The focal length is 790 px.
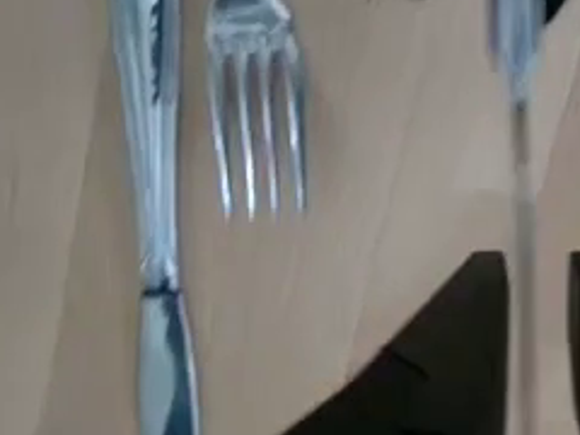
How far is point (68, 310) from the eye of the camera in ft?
0.888

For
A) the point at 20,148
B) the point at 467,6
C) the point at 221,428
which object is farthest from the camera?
the point at 221,428

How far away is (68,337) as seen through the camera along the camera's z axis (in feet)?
0.897

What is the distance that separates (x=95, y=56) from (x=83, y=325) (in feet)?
0.281

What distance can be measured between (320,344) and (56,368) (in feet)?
0.274

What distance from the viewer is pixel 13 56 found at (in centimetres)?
24.7

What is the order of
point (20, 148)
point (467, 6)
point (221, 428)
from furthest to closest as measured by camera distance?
point (221, 428), point (20, 148), point (467, 6)

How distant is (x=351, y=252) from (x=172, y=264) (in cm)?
5.6

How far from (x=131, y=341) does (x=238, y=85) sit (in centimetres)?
9.1

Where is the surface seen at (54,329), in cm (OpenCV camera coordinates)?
(-7.2, 3.5, 27.3)

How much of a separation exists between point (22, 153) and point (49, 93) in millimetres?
21

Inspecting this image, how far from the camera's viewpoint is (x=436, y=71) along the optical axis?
237 millimetres

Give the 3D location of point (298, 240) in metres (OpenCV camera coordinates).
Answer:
(0.004, 0.007, 0.258)

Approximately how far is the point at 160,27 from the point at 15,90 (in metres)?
0.047

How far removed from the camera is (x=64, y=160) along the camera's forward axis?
256 mm

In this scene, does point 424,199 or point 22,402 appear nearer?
point 424,199

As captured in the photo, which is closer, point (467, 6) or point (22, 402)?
point (467, 6)

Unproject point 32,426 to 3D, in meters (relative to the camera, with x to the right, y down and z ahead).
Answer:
(-0.080, 0.067, 0.284)

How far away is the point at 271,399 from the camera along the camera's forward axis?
276 mm

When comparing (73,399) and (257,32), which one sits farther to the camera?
(73,399)

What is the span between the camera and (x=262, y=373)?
0.896 feet

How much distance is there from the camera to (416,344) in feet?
0.245

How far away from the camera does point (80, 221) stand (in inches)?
10.29
